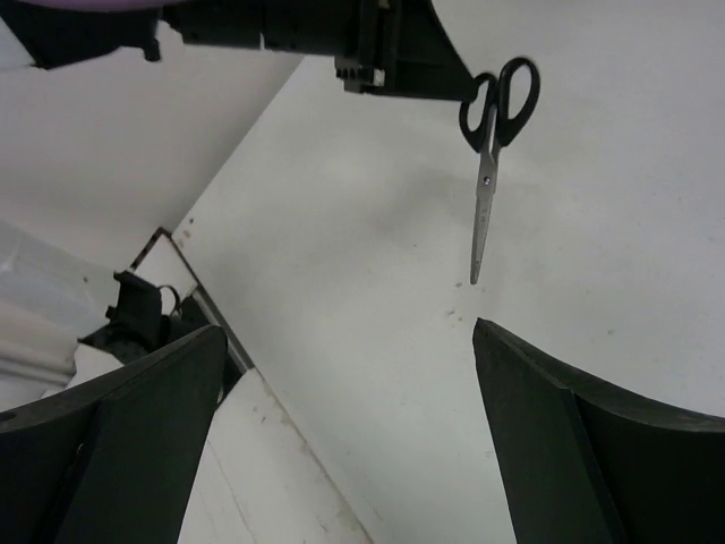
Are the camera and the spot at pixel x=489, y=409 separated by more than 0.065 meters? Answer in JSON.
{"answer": true}

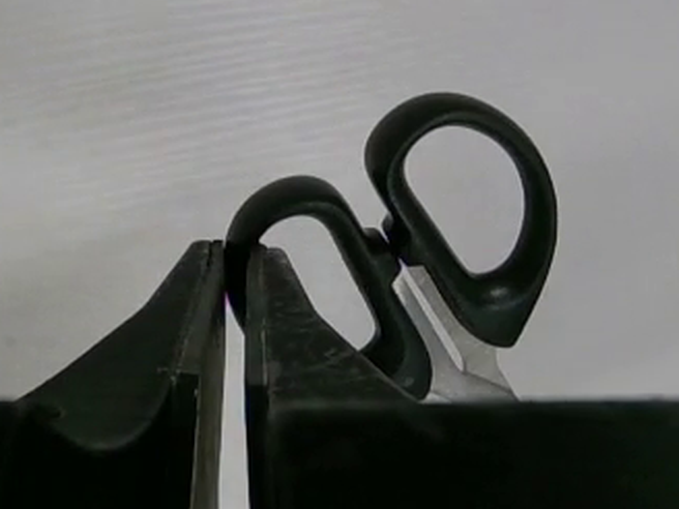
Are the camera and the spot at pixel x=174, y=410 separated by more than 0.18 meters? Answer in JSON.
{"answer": false}

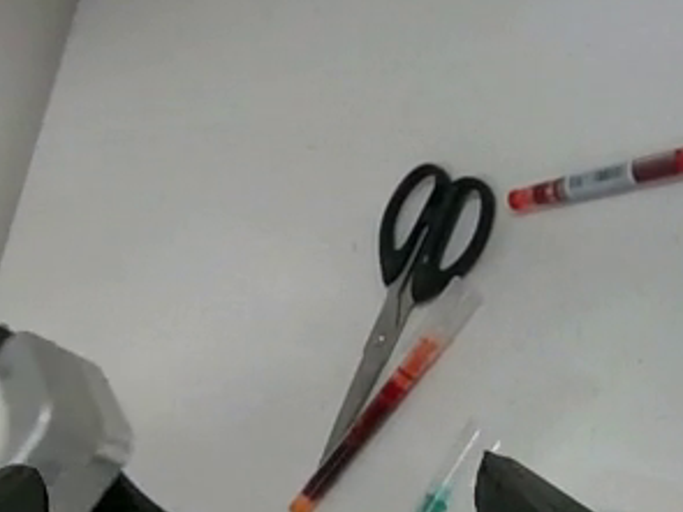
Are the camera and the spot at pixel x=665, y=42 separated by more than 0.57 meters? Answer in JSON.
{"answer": false}

